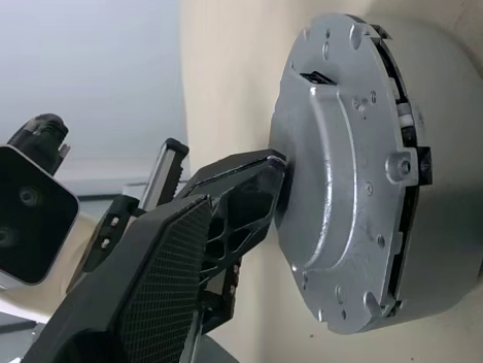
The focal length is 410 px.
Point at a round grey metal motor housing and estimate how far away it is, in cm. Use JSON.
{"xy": [444, 171], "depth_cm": 8.2}
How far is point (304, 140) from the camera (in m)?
0.118
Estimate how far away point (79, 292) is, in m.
0.061
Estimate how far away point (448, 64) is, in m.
0.092
